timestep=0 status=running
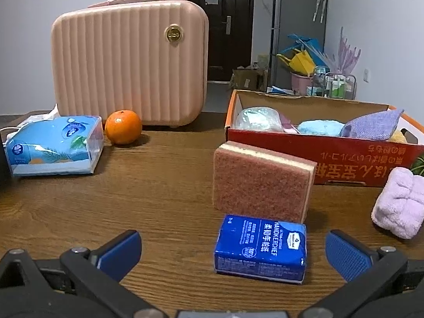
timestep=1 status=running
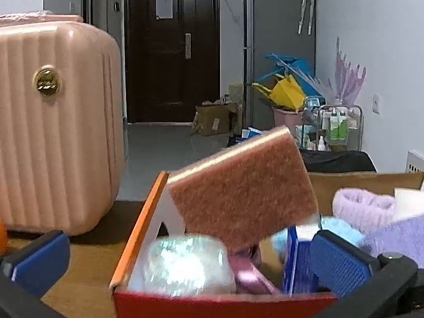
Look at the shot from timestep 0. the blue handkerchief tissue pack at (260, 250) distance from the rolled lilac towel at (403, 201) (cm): 16
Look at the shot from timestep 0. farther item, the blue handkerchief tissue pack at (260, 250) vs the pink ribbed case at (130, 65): pink ribbed case
